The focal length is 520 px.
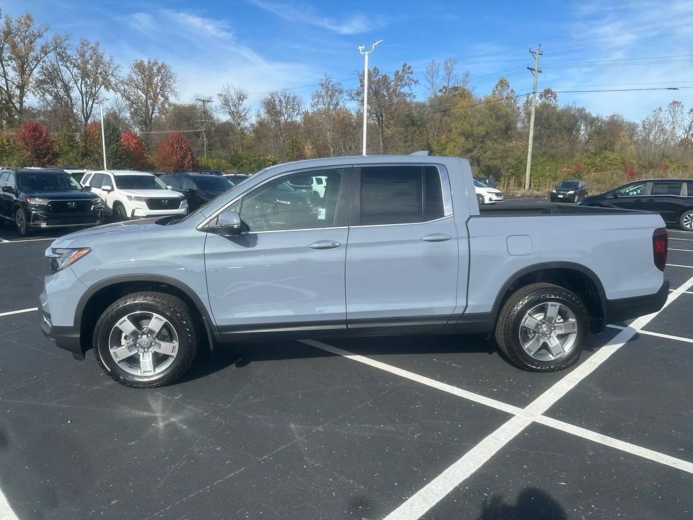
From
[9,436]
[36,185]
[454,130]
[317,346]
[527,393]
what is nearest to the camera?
[9,436]

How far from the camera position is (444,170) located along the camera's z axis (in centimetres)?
442

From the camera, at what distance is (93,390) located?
4262mm

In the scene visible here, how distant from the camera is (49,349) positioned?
5.17m

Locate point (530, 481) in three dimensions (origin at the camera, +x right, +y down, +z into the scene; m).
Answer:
(1.08, 1.29, 3.02)

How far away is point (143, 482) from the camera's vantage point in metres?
3.04

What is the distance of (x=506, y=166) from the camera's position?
4172 cm

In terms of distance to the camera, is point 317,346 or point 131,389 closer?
point 131,389

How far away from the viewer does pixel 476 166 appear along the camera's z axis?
4209 centimetres

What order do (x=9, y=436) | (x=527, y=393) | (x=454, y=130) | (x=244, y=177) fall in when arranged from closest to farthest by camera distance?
(x=9, y=436)
(x=527, y=393)
(x=244, y=177)
(x=454, y=130)

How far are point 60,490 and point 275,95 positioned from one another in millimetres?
54771

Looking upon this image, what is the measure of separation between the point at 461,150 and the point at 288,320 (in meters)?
40.4

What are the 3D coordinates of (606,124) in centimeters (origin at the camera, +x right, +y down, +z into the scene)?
(2617, -1368, 5194)

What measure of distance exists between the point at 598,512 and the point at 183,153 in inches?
1792

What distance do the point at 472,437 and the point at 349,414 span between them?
90cm

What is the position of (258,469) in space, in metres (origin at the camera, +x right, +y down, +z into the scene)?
(-0.54, 1.28, 3.16)

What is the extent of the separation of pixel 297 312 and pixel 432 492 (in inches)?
70.8

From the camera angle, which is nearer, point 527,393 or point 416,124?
point 527,393

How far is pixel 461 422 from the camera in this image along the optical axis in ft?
12.2

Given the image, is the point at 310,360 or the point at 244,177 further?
the point at 244,177

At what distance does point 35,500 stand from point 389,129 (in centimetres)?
4828

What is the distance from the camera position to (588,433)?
11.6ft

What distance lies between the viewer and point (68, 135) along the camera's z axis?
41750mm
